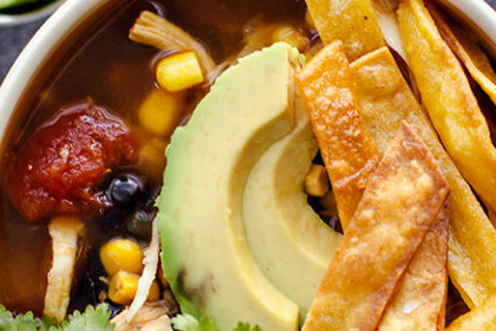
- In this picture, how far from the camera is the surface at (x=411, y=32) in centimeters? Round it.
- 36 cm or so.
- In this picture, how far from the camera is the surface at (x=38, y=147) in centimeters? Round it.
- Depth: 37 cm.
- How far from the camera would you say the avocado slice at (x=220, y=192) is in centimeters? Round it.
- Somewhere near 34 cm.
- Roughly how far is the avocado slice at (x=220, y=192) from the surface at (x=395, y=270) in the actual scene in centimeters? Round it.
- I'd say 4 cm.
